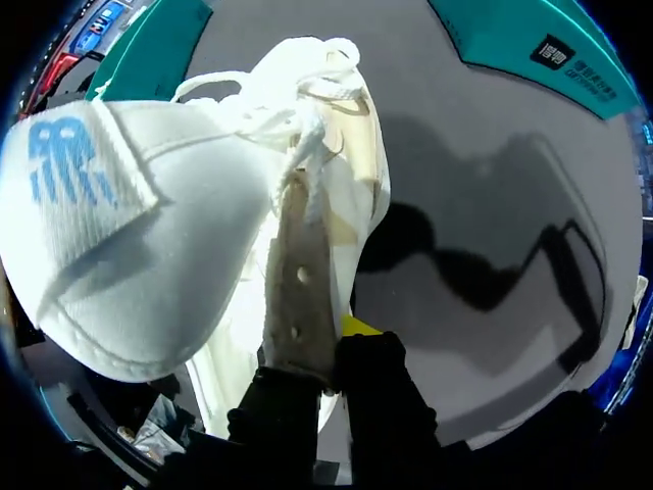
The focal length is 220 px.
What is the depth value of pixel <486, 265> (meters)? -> about 0.170 meters
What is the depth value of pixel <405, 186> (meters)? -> about 0.182 meters
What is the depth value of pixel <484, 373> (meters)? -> about 0.171 meters
